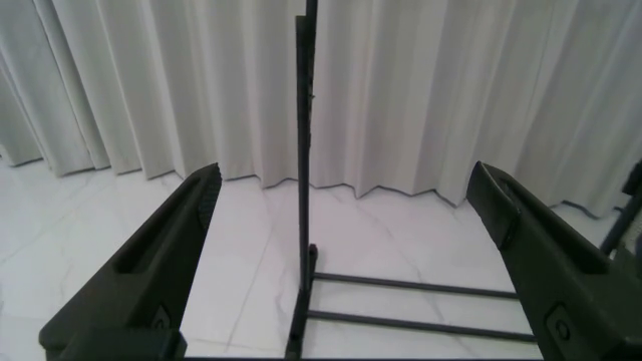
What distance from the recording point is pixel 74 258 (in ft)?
3.42

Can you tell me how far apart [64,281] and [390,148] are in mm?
1225

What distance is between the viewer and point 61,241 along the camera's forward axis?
110.8cm

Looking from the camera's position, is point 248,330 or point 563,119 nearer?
point 248,330

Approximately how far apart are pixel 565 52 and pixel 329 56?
2.609ft

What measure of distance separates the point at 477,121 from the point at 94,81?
1.51 meters

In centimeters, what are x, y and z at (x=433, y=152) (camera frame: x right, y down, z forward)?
(47.8, -12.9, 134.7)

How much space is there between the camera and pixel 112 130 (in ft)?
4.59

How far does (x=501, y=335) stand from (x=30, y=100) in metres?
1.91

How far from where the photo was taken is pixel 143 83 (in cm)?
129.3

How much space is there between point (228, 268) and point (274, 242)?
0.19 meters

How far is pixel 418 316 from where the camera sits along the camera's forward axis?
2.995 feet

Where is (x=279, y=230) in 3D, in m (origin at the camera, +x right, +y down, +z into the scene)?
(-0.148, 0.173, 1.213)

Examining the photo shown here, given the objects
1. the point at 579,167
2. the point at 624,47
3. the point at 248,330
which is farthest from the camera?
the point at 579,167

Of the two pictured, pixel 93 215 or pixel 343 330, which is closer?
pixel 343 330

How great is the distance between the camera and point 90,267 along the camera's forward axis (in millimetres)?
1009

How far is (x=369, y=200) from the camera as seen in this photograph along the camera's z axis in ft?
4.63

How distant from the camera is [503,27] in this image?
1.06 m

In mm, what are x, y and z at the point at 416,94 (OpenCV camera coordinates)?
(372, -340, 1228)

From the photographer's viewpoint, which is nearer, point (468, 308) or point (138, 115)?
point (468, 308)

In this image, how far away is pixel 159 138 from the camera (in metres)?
1.42

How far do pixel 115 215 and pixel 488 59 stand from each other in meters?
1.48

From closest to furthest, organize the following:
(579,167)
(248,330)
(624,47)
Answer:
(248,330)
(624,47)
(579,167)
